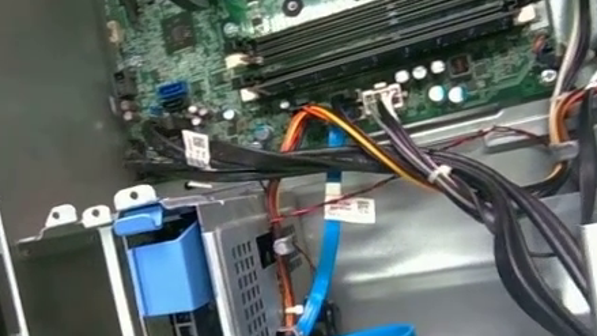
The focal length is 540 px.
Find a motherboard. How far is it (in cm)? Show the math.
Location: (250, 15)
Endpoints: (108, 27), (550, 27)
Size in the image = 550 - 108 = 442 px
True size: about 25.1 cm
Depth = focal length * true size / size in the image = 540 * 25.1 / 442 = 30.7 cm
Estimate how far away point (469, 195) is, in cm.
23.1
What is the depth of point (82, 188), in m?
0.285
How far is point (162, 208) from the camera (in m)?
0.197
